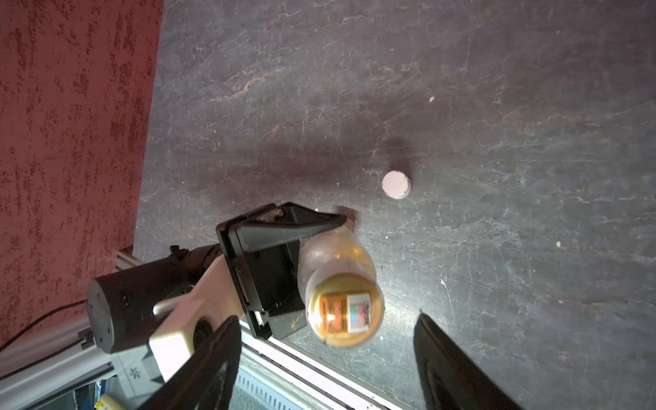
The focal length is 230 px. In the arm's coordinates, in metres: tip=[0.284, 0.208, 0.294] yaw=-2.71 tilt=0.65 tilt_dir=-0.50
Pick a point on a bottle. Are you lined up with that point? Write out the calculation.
Bottle: pixel (340, 294)
Spot straight below the gripper: (337, 312)
Gap right in the image ≈ 0.001 m
Gap up in the image ≈ 0.007 m
Image right, in the arm's axes = (cos(yaw), sin(yaw)) = (cos(-2.71), sin(-2.71)) = (-0.908, -0.418)
Image up, in the arm's axes = (-sin(yaw), cos(yaw)) = (0.418, -0.908)
Move = gap right * image right + gap up * image up = 0.001 * (-0.908, -0.418) + 0.007 * (0.418, -0.908) = (0.002, -0.007) m
Goal = tip + move = (0.284, 0.208) + (0.002, -0.007) = (0.286, 0.201) m
Length of the move = sqrt(0.002^2 + (-0.007)^2) = 0.007 m
Lined up (within 0.02 m)? 0.007 < 0.02, so yes
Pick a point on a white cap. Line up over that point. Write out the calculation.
White cap: pixel (397, 185)
Spot straight below the gripper: (337, 312)
Gap right in the image ≈ 0.007 m
Gap up in the image ≈ 0.073 m
Image right, in the arm's axes = (cos(yaw), sin(yaw)) = (cos(-2.71), sin(-2.71)) = (-0.908, -0.418)
Image up, in the arm's axes = (-sin(yaw), cos(yaw)) = (0.418, -0.908)
Move = gap right * image right + gap up * image up = 0.007 * (-0.908, -0.418) + 0.073 * (0.418, -0.908) = (0.024, -0.069) m
Goal = tip + move = (0.284, 0.208) + (0.024, -0.069) = (0.308, 0.139) m
Length of the move = sqrt(0.024^2 + (-0.069)^2) = 0.073 m
Lined up before moving (within 0.02 m)? 0.073 >= 0.02, so no
